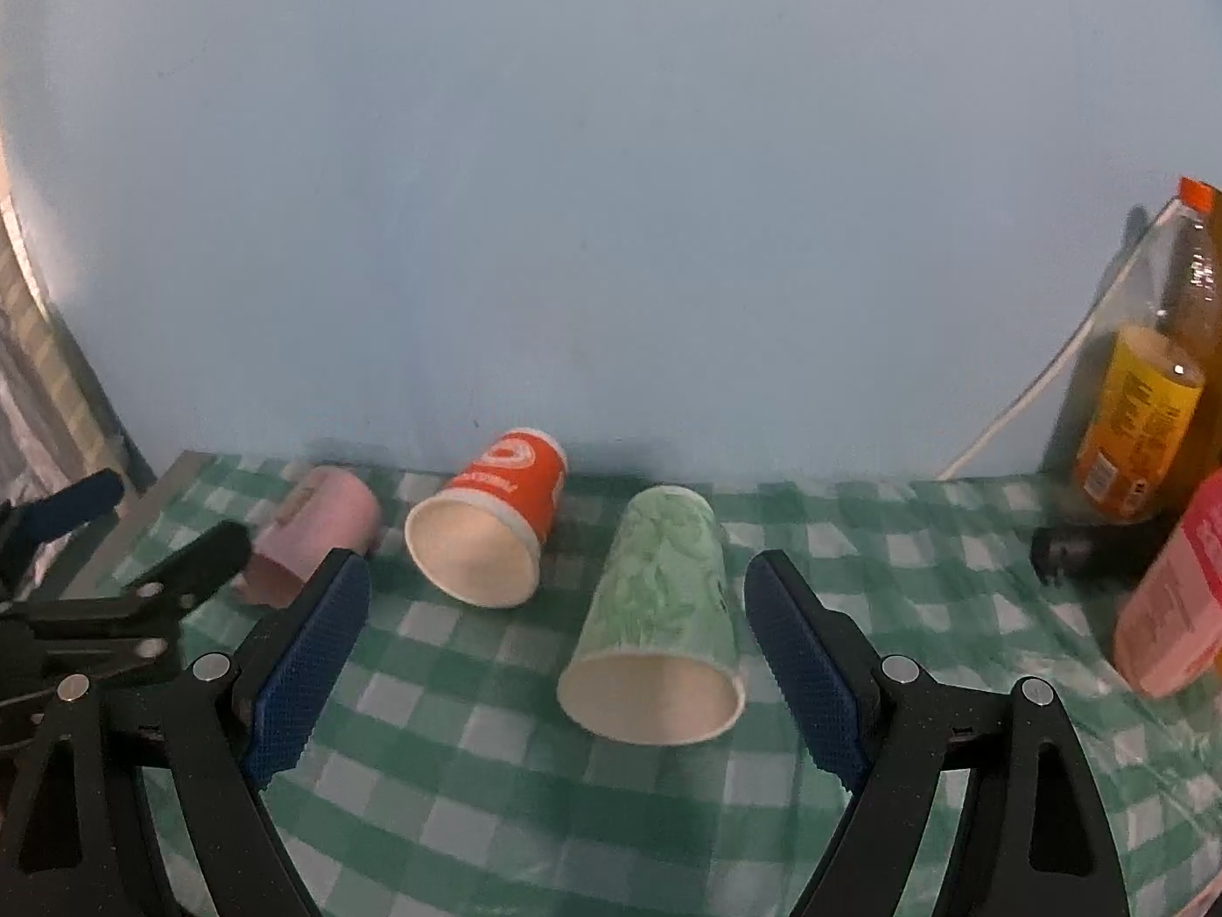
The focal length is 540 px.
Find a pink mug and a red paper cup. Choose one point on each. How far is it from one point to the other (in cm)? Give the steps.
Pink mug: at (329, 509), depth ≈ 33.3 cm
Red paper cup: at (475, 536), depth ≈ 32.6 cm
Difference in the image plane ≈ 10.2 cm
Depth difference = 33.3 - 32.6 = 0.7 cm
Distance = √(difference in the image plane² + depth difference²) = √(10.2² + 0.7²) = 10.2 cm
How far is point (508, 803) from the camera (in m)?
0.218
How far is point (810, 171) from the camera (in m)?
0.257
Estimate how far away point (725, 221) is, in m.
0.287
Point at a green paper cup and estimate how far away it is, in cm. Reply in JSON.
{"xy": [650, 674], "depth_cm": 26.1}
